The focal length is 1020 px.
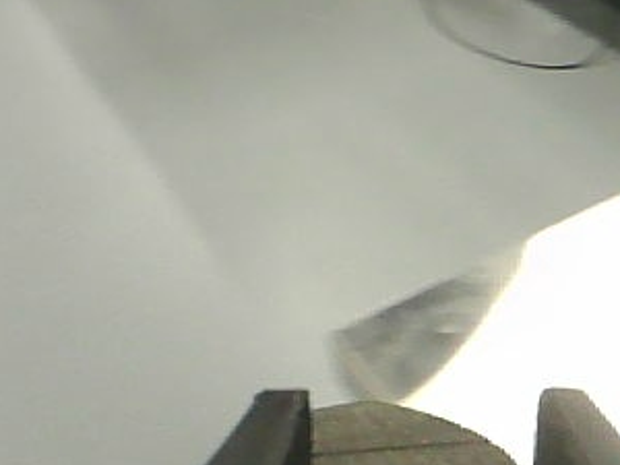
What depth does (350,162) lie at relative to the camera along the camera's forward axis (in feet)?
6.80

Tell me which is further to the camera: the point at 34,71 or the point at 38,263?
the point at 34,71

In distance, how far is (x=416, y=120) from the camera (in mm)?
2152

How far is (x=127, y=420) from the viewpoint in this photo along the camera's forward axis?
160.1cm

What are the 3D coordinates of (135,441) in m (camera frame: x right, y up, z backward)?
(-0.256, -0.309, -1.563)

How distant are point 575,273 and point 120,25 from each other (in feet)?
7.96

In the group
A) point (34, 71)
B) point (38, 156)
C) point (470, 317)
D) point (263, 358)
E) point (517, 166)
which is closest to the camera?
point (470, 317)

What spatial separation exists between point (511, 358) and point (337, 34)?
2.14 m

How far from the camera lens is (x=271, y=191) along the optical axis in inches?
80.02

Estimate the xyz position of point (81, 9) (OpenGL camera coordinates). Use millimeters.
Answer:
(-625, 618, -2896)

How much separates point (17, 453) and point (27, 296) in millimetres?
379

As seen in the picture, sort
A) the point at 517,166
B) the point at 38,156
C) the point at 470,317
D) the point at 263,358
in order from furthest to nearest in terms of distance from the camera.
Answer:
1. the point at 38,156
2. the point at 517,166
3. the point at 263,358
4. the point at 470,317

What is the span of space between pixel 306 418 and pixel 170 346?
1.63m

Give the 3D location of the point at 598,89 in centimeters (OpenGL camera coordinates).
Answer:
(61.5, 30.6, -213.2)

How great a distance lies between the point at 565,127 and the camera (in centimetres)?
204.3

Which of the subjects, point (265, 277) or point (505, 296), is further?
point (265, 277)

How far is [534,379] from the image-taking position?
0.45 m

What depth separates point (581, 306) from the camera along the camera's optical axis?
0.48 m

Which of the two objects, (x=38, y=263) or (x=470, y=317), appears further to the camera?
(x=38, y=263)

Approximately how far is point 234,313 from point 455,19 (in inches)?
43.56

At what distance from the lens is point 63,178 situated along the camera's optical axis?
2.19 metres

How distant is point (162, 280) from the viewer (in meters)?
1.86
